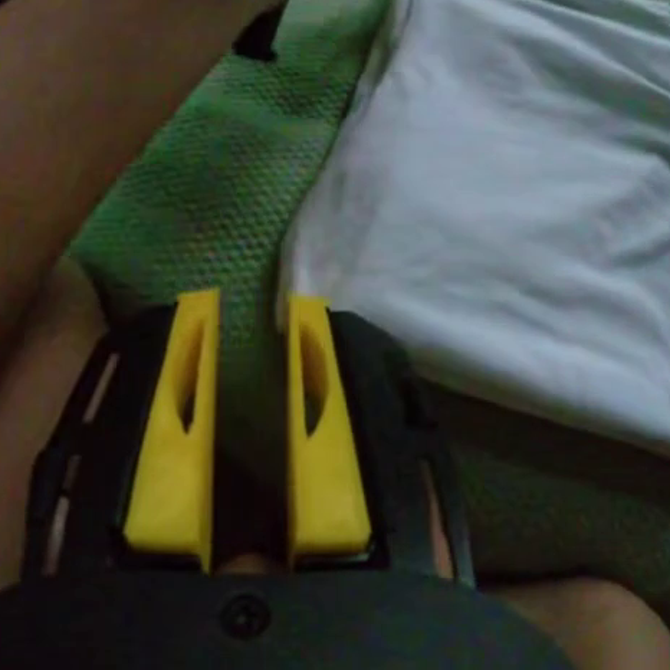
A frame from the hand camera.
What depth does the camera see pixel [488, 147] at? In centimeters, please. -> 25.1 cm.
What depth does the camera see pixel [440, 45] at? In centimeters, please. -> 27.3 cm.
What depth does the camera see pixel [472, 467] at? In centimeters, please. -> 23.0 cm.
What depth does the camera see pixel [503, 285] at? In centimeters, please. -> 22.7 cm.
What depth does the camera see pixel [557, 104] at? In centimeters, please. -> 26.4 cm.
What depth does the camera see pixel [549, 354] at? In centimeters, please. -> 21.5 cm.
